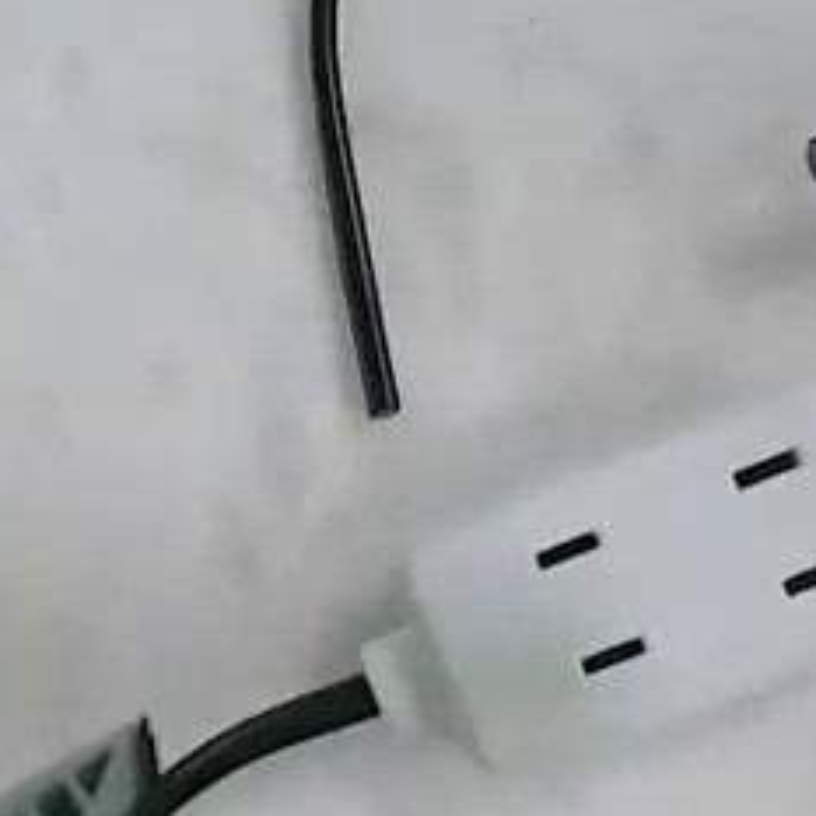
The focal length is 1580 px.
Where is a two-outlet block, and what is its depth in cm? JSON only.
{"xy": [660, 579], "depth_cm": 16.2}
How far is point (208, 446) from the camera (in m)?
0.190
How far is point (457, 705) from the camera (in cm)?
16.5
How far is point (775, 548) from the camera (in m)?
0.160
